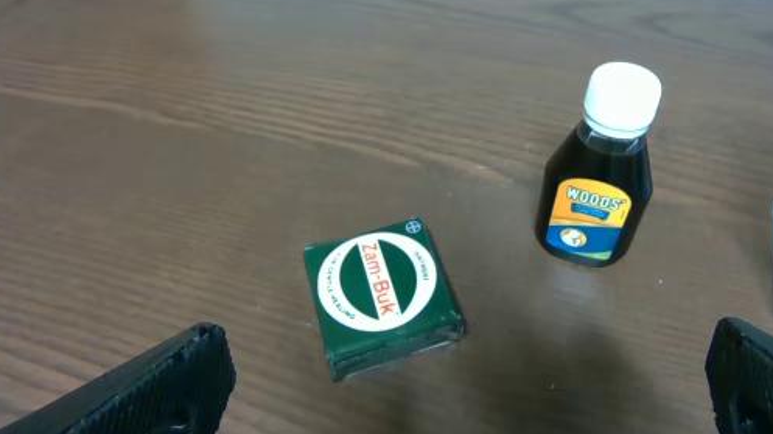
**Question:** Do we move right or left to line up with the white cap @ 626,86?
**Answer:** Pretty sure it's right.

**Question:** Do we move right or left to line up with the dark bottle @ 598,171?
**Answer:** Pretty sure it's right.

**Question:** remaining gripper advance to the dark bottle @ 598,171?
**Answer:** 14.1 centimeters along the approach axis.

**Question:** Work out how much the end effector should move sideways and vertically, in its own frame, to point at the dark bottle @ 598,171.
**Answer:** It's 6.6 centimeters to the right and 3.2 centimeters down.

